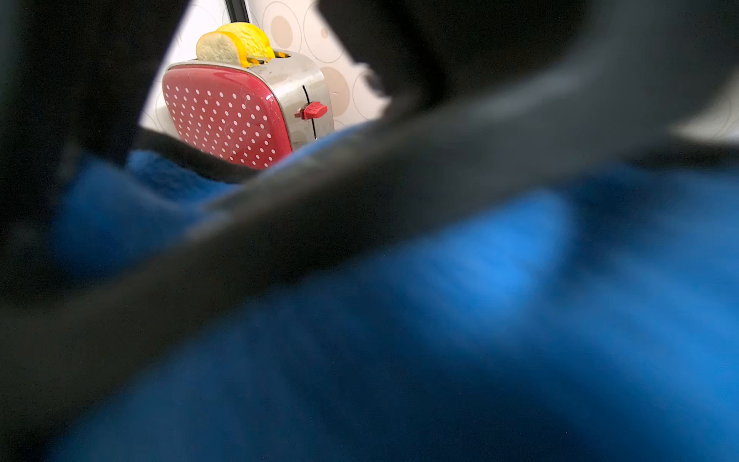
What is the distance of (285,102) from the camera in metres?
0.385

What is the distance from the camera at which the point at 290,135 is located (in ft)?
1.327

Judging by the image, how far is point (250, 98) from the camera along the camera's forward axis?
14.35 inches

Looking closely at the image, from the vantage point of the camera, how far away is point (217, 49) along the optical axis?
40.4 centimetres

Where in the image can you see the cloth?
(479, 319)

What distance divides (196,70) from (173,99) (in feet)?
0.263

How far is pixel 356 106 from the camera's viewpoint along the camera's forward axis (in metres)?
0.635

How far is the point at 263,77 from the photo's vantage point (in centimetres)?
36.5

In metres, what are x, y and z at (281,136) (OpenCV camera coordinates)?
(-0.128, -0.133, 0.392)

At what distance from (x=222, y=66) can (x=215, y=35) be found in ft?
0.217

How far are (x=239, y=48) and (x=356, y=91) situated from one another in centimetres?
28.1

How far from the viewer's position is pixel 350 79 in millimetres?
603

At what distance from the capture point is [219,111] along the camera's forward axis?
1.301ft

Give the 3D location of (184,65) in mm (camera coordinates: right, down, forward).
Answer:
(-280, -238, 397)

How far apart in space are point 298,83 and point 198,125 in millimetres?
184
